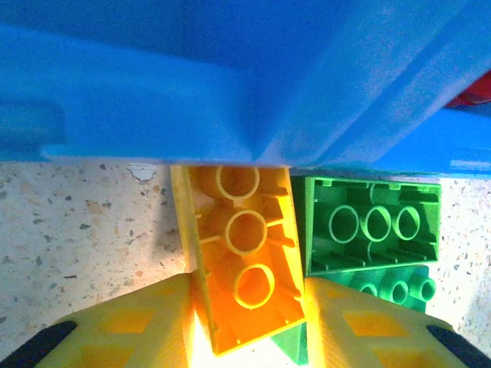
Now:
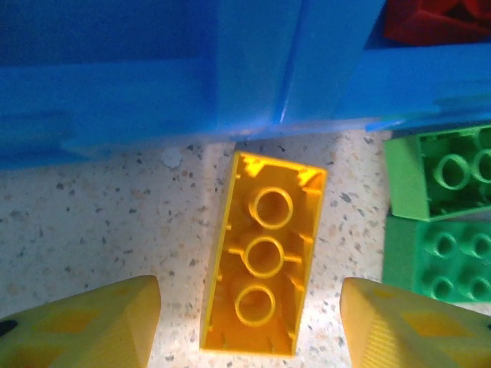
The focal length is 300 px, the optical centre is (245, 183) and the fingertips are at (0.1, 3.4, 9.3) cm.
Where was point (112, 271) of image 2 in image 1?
[44, 300]
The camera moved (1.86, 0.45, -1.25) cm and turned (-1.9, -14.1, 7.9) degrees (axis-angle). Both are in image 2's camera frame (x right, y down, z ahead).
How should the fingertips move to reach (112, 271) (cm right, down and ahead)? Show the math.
In image 1: (44, 300)
Lens distortion: small
Without the rotation = (44, 300) rotated by (1.9, 14.1, -7.9) degrees = (153, 295)
Parallax in x = 153 - 112 = 41 px
Pixels from centre = 153 - 245 = -92 px
Depth = (focal length * move right - pixels from centre * move ahead) / parallax = (300 * 1.86 - (-92) * (-1.25)) / 41 = (558 - 115) / 41 = 443 / 41 = 10.8 cm
Right of the camera = (x - centre x) * depth / focal length = (112 - 245) * 10.8 / 300 = -4.8 cm
Down from the camera = (y - centre y) * depth / focal length = (271 - 183) * 10.8 / 300 = 3.2 cm
Offset = (right, down, depth) - fingertips = (-4.8, 3.2, 10.8) - (0.1, 3.4, 9.3) = (-4.9, -0.2, 1.5) cm
Would the fingertips close on that exact spot? maybe
